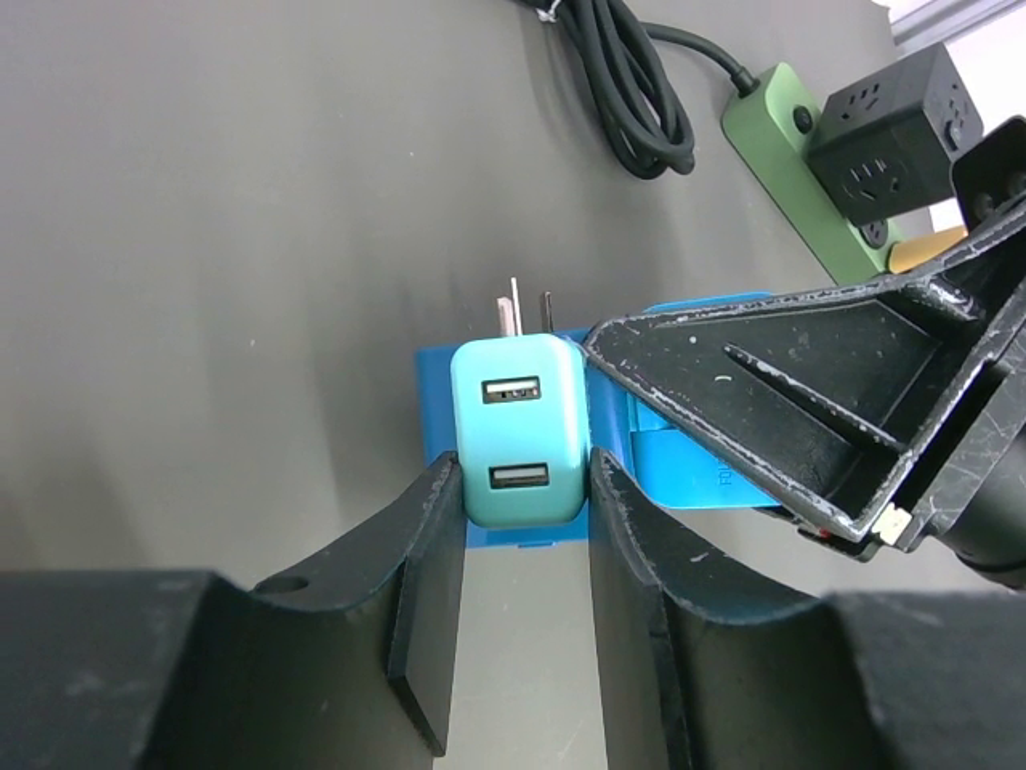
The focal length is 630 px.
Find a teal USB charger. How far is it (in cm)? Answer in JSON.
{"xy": [518, 385], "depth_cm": 12.7}
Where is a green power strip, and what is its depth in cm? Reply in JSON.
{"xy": [760, 129], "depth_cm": 34.6}
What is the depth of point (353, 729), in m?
0.06
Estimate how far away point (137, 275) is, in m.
0.18
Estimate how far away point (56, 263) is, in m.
0.17
